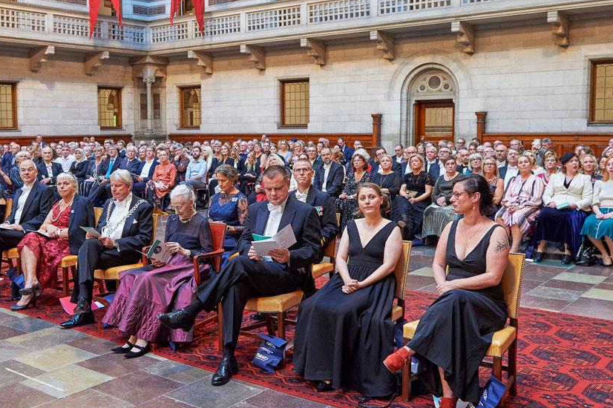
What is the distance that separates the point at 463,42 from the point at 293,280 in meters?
12.6

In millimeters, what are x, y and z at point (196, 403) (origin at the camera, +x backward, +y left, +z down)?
(-4115, 718, 1295)

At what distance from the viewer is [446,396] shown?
402 cm

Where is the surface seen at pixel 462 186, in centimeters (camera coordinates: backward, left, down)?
(-440, -102, -12)

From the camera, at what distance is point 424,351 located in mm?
4017

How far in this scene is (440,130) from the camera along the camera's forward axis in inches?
693

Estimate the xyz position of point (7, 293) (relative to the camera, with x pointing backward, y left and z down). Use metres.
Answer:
(-6.80, 3.32, 1.00)

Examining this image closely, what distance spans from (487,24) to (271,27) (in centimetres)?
592

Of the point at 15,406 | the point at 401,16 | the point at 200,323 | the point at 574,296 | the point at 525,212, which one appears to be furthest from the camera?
the point at 401,16

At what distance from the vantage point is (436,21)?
15.9 m

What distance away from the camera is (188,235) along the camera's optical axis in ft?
18.2

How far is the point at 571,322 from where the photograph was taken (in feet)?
20.0

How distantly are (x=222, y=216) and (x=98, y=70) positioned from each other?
1616cm

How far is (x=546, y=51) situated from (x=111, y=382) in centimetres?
1391

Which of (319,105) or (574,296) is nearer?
(574,296)

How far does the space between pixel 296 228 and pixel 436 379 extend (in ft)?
5.32

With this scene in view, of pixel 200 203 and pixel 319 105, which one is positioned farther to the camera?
pixel 319 105

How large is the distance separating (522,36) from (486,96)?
5.25ft

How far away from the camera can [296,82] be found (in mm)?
19507

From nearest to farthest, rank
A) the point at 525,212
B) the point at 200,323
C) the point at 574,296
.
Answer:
the point at 200,323 < the point at 574,296 < the point at 525,212

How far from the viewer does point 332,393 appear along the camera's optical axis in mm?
4399

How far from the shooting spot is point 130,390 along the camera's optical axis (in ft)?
14.1

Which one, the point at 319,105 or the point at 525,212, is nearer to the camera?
the point at 525,212
